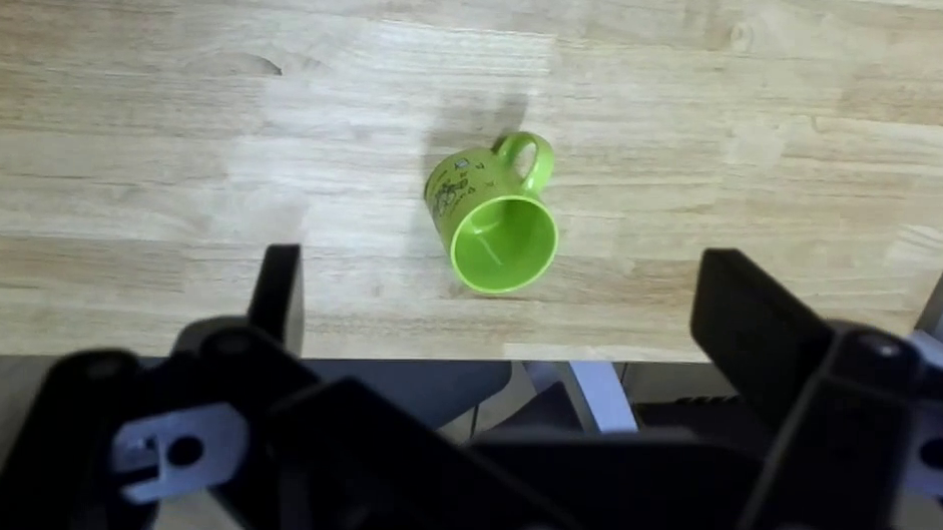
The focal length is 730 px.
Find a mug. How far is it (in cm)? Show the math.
Location: (497, 228)
Edges: (478, 148), (527, 284)
Span in pixels = √((527 − 478)² + (284 − 148)²) = 145 px
True span ≈ 11.8 cm
Depth = focal length × true span / span in pixels = 730 × 11.8 / 145 = 59.4 cm
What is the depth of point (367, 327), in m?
0.69
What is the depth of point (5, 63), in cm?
54.9
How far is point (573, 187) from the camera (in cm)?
65.9
